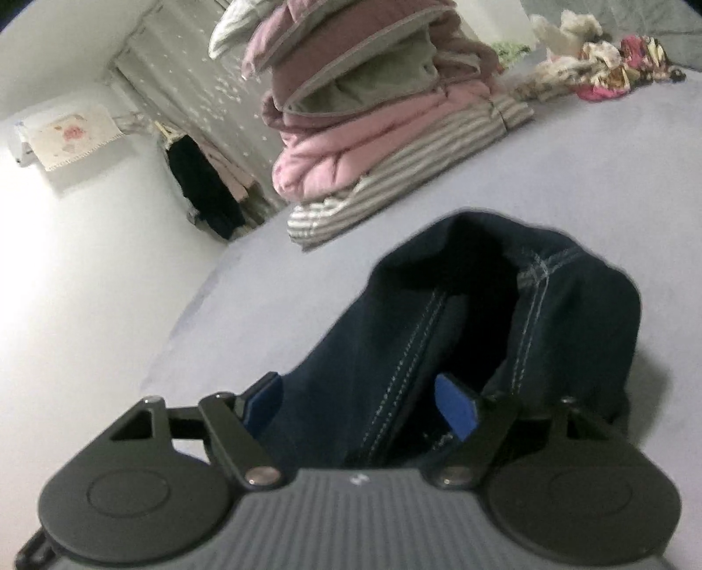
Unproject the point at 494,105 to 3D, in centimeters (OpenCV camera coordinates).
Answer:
(29.4, -42.3, 57.0)

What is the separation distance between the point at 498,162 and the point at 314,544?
610mm

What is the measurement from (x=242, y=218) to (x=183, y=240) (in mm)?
513

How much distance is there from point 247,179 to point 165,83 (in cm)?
120.2

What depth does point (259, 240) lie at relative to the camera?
1364 mm

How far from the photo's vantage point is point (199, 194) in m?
2.164

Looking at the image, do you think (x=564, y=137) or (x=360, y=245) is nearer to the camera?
(x=564, y=137)

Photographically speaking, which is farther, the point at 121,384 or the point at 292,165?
the point at 121,384

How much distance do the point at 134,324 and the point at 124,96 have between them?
83.64 inches

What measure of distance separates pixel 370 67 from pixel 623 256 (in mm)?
634

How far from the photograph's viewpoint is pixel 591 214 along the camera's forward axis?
28.5 cm

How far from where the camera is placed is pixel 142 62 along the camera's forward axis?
5.732 feet

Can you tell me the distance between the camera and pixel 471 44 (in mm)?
551

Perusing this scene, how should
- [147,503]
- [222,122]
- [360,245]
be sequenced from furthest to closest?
[222,122] → [360,245] → [147,503]

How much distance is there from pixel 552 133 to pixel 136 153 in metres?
2.815

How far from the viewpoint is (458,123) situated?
23.13 inches

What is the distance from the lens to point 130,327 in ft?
5.333

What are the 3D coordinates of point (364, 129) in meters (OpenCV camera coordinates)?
(0.013, -0.377, 0.647)

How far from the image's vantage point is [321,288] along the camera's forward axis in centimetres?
59.0

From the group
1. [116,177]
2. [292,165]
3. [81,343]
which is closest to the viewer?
[292,165]

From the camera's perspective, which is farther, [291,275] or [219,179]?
[219,179]

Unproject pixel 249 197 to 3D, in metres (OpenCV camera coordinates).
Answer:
(-0.903, -0.860, 2.520)

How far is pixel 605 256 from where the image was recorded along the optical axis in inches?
9.46
